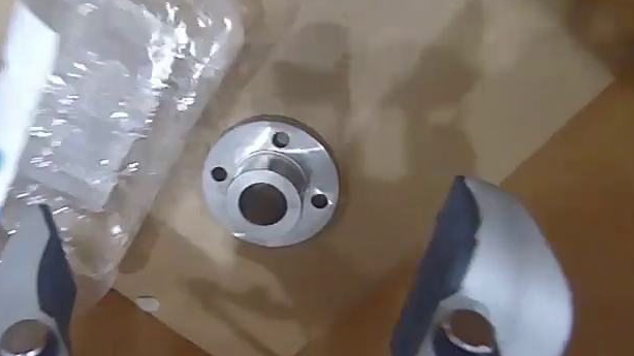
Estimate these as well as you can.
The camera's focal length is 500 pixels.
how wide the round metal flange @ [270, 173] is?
Roughly 5.5 centimeters

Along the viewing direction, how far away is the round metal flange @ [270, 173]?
Roughly 19.1 centimeters

